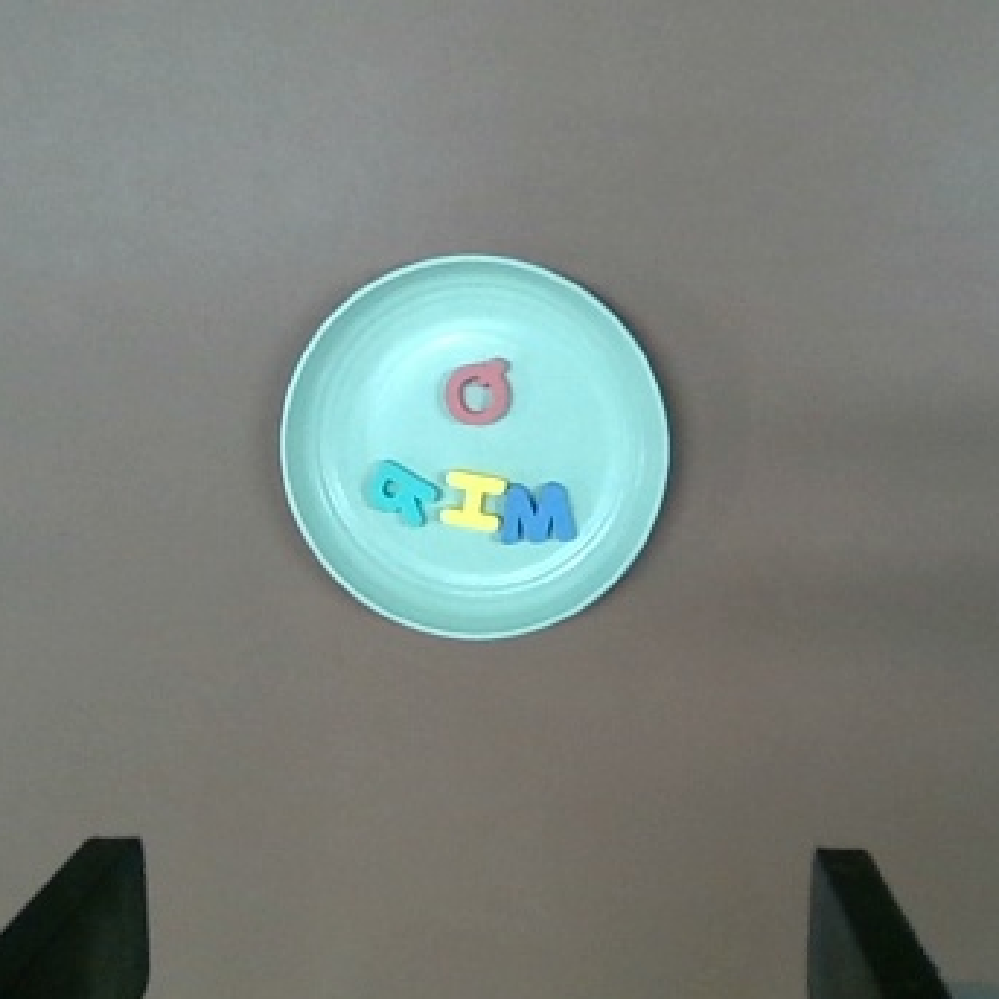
**Which way is the mint green plate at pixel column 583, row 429 from the gripper, left or right?**
right

**What's the approach distance from the fingertips to the mint green plate in m? Number only.**
0.438

